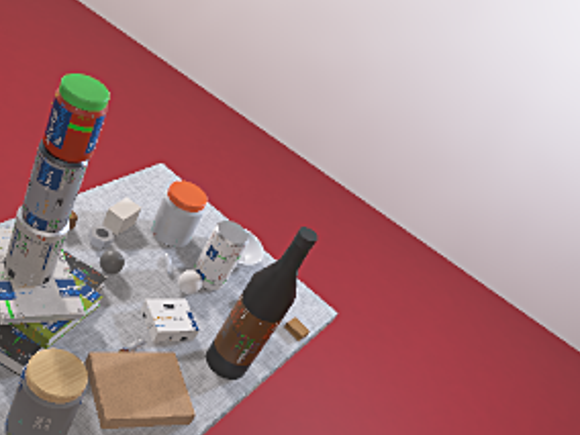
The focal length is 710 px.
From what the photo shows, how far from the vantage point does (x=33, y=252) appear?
976mm

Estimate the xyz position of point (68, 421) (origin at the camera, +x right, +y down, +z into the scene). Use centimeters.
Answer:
(-28.5, 26.1, 86.2)

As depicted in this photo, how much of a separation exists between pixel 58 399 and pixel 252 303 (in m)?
0.345

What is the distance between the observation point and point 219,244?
1.239 metres

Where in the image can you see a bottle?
(258, 311)

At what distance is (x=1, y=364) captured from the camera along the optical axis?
3.171ft

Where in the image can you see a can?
[52,190]

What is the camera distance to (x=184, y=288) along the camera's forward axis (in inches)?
48.85

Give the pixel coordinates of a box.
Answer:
(170, 319)

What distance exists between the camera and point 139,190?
143.1 centimetres

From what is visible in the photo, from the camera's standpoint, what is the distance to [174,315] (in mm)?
1168

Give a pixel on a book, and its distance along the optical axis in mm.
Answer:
[21,297], 996 mm

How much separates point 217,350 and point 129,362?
15.3 cm

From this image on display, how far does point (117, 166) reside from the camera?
2879 millimetres

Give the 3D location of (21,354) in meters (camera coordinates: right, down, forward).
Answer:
(-0.385, 0.194, 0.967)

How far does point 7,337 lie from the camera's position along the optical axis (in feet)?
3.204
